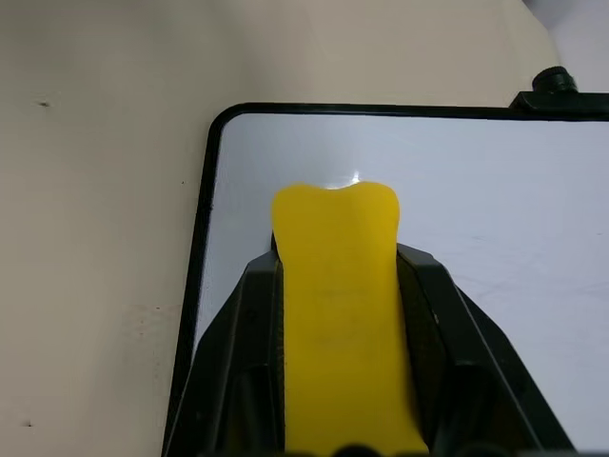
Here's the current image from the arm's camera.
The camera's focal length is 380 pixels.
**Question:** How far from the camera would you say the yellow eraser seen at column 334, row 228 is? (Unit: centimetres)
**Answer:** Its depth is about 9.3 centimetres.

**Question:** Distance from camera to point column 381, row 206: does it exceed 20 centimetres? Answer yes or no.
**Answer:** No.

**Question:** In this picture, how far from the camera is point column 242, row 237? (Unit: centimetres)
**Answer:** 10.8 centimetres, roughly.

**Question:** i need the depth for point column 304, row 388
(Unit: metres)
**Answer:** 0.077 metres.

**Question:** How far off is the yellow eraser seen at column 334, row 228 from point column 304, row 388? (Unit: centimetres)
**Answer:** Roughly 3.7 centimetres in a straight line.

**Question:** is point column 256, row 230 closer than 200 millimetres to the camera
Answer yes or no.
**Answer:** Yes.

